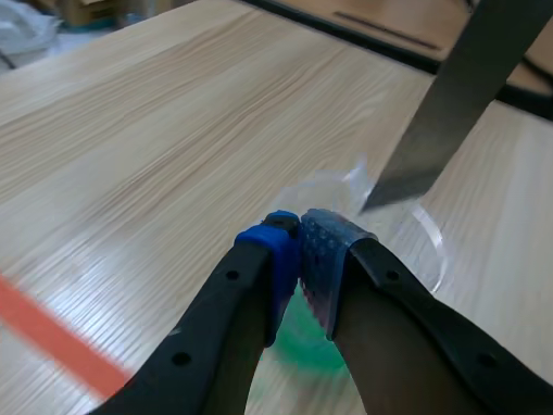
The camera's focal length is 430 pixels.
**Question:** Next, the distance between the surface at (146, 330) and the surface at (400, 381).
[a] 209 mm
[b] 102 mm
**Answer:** a

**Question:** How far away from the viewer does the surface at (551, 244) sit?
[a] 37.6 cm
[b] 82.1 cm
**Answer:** a

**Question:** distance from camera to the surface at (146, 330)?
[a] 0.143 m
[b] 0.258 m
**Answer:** b

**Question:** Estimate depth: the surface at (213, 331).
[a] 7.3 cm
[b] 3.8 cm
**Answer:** a

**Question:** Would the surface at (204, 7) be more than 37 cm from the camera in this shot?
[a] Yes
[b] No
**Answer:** a

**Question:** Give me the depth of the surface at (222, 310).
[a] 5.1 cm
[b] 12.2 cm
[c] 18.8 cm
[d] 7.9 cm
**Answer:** d

